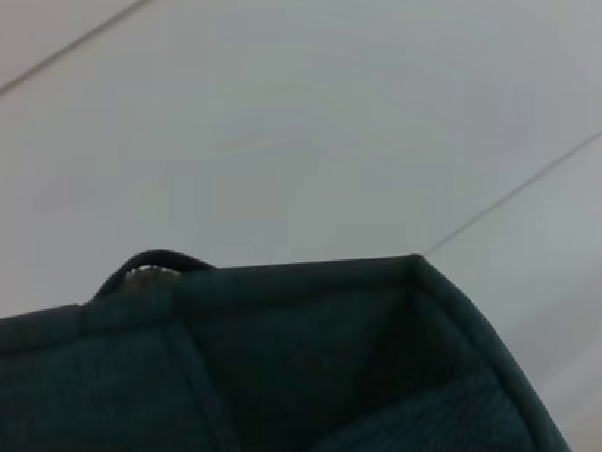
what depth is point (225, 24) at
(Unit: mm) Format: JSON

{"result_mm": 458}

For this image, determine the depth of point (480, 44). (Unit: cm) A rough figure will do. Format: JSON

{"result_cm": 58}

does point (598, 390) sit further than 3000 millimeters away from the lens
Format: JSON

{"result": false}

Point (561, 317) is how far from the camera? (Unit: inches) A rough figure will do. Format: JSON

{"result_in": 40}

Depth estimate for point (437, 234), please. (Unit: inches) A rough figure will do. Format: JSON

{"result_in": 29}

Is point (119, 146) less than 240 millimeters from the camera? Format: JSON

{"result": false}

